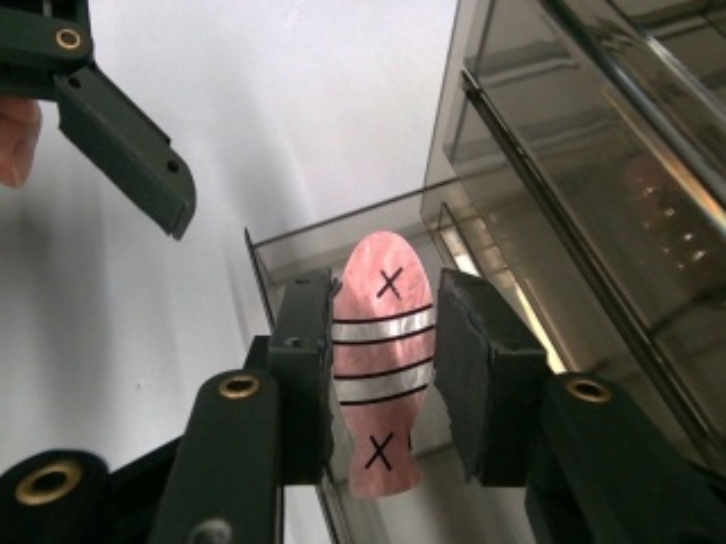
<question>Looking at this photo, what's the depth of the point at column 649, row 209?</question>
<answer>8.8 cm</answer>
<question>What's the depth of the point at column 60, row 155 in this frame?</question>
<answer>20.6 cm</answer>
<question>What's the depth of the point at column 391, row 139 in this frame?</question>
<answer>21.1 cm</answer>
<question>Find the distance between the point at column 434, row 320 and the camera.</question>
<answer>9.5 cm</answer>
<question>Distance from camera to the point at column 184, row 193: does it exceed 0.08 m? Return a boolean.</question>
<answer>True</answer>
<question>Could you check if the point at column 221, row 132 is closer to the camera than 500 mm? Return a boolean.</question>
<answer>True</answer>
